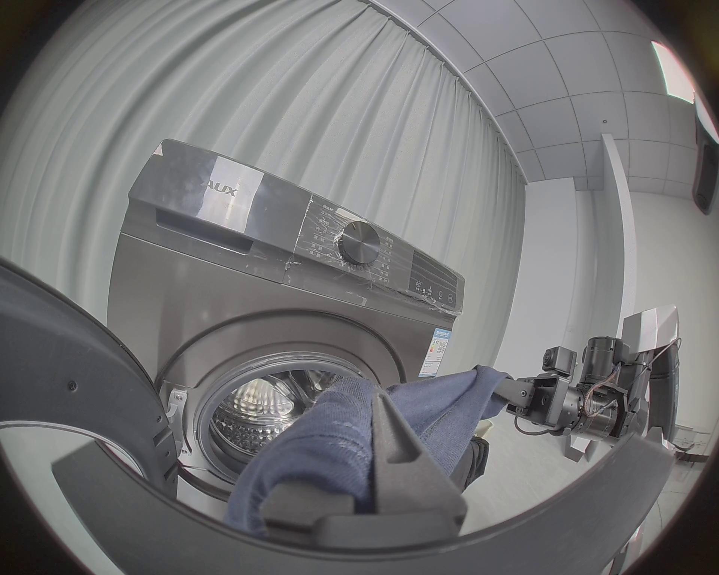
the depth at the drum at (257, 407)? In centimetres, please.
approx. 49.4 centimetres
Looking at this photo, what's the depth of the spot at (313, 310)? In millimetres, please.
approx. 249 millimetres
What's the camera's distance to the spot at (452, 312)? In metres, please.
approx. 0.381 metres
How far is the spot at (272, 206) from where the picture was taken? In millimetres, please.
approx. 204 millimetres
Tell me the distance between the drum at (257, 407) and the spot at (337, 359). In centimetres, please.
approx. 43.1 centimetres
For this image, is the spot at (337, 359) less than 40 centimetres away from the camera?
yes
